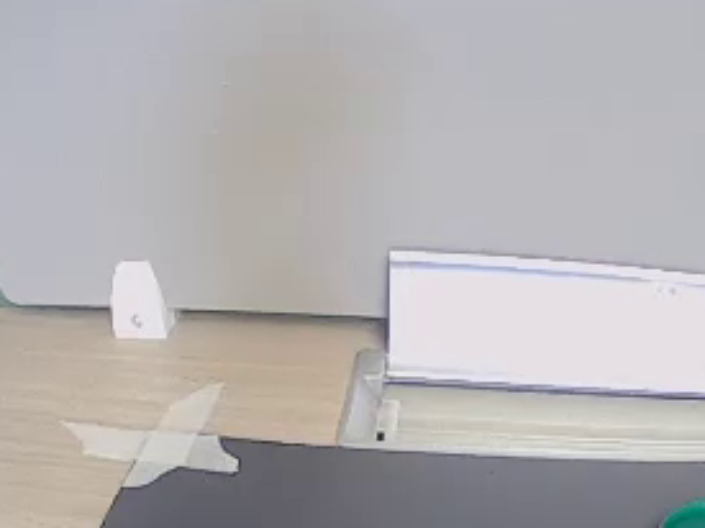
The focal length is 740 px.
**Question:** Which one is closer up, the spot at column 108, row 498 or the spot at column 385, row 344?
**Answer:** The spot at column 108, row 498.

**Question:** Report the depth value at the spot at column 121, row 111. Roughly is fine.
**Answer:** 479 mm.

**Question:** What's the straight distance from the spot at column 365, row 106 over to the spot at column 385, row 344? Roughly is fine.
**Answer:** 168 mm.

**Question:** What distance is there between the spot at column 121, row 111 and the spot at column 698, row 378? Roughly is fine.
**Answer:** 455 mm.

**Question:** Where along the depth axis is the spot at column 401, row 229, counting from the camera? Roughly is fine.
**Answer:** 490 mm.

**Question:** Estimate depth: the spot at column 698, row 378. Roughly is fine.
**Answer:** 469 mm.

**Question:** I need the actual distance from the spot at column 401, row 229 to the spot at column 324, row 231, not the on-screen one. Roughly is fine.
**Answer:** 52 mm.

